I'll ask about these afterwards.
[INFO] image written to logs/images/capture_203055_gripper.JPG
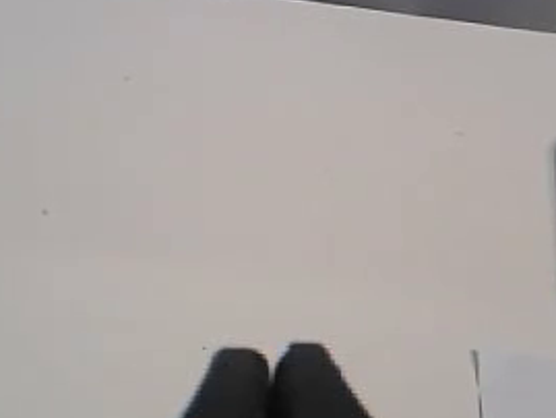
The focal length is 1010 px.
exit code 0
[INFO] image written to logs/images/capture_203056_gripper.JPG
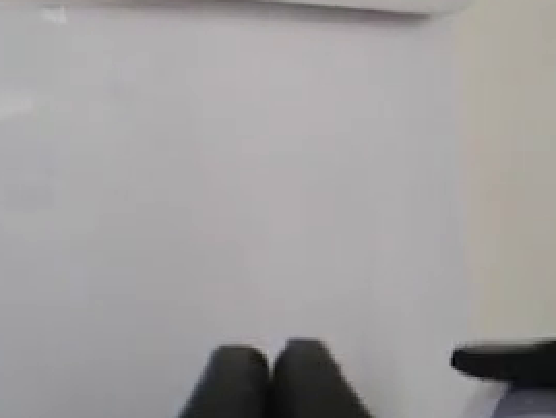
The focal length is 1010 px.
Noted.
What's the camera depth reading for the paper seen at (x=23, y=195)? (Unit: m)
The depth is 0.279 metres.

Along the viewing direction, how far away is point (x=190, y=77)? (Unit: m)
Looks like 0.315 metres.

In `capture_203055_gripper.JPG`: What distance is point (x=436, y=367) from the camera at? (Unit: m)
0.417 metres from the camera.

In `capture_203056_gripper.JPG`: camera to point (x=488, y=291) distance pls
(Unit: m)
About 0.419 metres from the camera.

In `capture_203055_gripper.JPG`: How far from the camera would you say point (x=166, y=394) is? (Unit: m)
Its depth is about 0.387 metres.

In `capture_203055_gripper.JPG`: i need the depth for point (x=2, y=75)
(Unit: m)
0.585 metres or so.

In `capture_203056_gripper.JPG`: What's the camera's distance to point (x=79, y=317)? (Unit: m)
Point (x=79, y=317) sits about 0.292 metres away.

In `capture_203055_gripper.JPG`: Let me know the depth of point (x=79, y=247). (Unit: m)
Roughly 0.456 metres.

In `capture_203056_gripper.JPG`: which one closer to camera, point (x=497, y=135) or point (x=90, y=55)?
Point (x=90, y=55) is in front.

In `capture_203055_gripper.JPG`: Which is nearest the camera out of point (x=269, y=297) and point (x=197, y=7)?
Point (x=269, y=297).

